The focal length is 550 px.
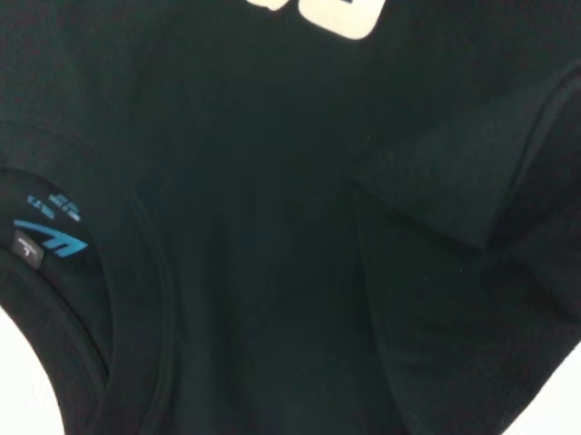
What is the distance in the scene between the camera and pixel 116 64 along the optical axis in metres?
0.26

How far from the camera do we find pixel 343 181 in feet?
0.74

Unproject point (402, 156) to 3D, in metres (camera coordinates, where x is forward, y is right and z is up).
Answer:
(0.220, 0.043, 0.025)

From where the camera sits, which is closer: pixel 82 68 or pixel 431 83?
pixel 431 83

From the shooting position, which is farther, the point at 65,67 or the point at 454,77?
the point at 65,67

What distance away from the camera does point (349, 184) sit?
8.90 inches

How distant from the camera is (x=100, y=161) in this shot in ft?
0.85

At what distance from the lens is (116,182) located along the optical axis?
0.25 m

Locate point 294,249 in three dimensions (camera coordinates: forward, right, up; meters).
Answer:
(0.229, -0.001, -0.013)

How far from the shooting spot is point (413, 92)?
8.74 inches

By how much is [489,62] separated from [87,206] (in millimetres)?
185

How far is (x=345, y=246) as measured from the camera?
0.23m

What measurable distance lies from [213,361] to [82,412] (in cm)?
6.7

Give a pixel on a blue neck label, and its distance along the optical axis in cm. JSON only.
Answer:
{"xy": [67, 242], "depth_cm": 25.9}

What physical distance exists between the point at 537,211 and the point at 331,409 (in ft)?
0.36

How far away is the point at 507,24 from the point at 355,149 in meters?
0.07

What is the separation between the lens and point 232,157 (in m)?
0.24

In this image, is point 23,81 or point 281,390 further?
point 23,81
